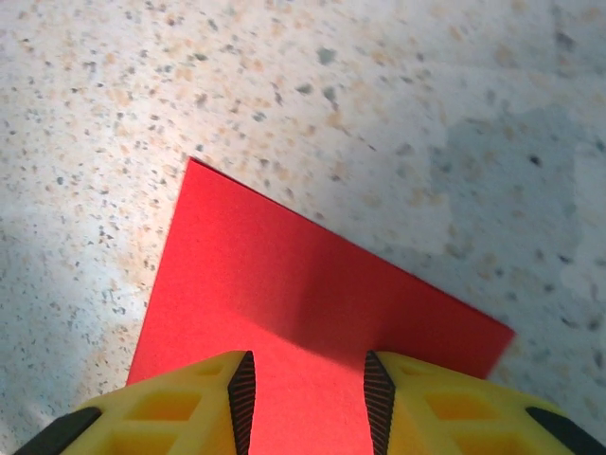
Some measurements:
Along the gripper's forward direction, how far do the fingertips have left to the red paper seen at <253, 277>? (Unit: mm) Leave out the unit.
21
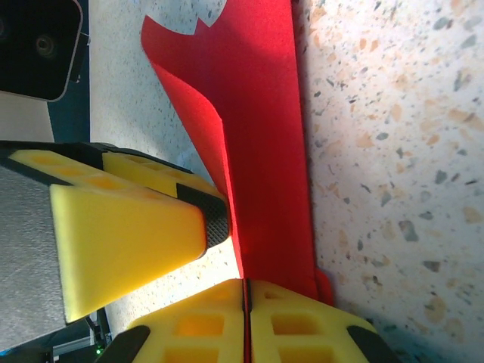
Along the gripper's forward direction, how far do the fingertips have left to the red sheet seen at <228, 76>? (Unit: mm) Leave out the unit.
49
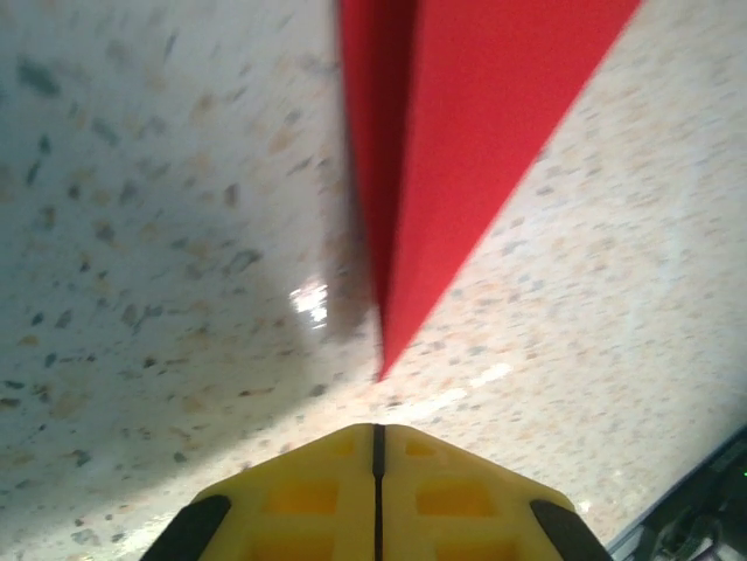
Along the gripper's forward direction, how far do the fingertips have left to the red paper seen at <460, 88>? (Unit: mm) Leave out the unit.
35
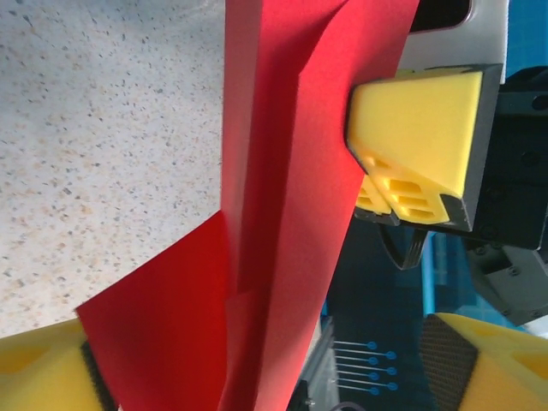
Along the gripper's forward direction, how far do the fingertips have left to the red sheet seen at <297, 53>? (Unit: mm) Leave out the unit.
7
